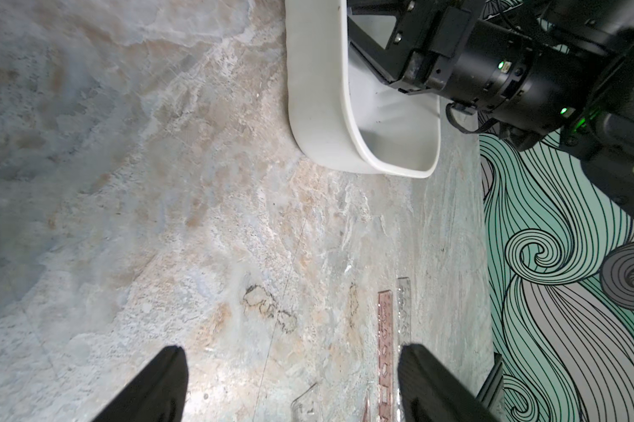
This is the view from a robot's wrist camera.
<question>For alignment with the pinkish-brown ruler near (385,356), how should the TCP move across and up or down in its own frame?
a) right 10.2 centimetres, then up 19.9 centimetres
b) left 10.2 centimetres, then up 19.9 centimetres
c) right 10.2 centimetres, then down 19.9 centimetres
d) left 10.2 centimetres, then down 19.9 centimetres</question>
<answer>c</answer>
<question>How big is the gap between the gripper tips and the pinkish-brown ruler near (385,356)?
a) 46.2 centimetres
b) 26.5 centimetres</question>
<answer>b</answer>
